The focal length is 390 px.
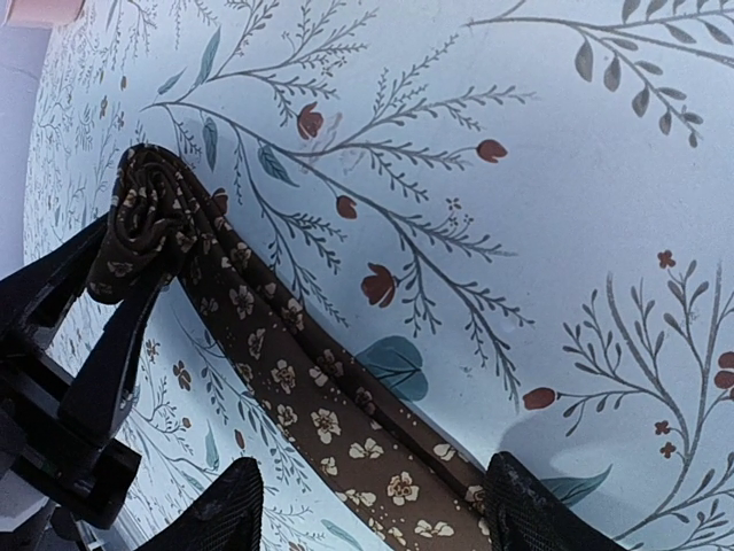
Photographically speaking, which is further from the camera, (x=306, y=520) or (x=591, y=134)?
(x=306, y=520)

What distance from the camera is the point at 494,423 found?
0.309 ft

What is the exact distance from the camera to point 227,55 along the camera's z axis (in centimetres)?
13.6

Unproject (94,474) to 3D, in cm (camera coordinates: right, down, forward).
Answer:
(-9.8, 7.2, 10.3)

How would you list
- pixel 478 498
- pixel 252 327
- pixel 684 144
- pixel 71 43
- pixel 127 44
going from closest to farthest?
pixel 684 144 → pixel 478 498 → pixel 252 327 → pixel 127 44 → pixel 71 43

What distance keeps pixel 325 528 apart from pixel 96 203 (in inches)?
9.90

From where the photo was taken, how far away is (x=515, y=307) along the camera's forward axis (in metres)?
0.089

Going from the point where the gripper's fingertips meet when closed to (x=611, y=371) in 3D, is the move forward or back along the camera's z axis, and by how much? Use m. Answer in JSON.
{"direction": "back", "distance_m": 0.017}

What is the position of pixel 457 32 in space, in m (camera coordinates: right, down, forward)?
(0.023, -0.062, 0.087)

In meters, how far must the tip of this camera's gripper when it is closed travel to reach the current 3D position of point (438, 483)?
0.022

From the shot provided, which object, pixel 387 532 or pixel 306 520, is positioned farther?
pixel 306 520

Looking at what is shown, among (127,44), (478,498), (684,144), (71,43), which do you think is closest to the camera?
(684,144)

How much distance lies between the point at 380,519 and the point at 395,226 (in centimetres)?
9.3

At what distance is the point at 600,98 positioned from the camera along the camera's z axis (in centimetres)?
7.1

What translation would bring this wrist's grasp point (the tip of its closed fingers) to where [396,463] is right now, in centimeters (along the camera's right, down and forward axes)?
(0.7, 0.4, 1.3)

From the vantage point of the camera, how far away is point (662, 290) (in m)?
0.069

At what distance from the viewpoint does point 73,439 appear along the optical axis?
0.093m

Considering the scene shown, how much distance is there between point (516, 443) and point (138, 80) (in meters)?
0.252

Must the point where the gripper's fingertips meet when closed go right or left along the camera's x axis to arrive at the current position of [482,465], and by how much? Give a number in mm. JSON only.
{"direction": "right", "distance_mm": 30}

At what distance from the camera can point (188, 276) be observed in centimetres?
14.8

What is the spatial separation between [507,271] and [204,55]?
6.01 inches

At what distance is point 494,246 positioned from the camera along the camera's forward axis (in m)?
0.090

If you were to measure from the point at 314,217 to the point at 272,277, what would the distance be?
2.7 cm

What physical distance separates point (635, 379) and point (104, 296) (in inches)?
6.86

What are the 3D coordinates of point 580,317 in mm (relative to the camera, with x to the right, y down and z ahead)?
(48, 10, 80)

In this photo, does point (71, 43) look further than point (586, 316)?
Yes

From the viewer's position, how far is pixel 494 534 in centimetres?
8.3
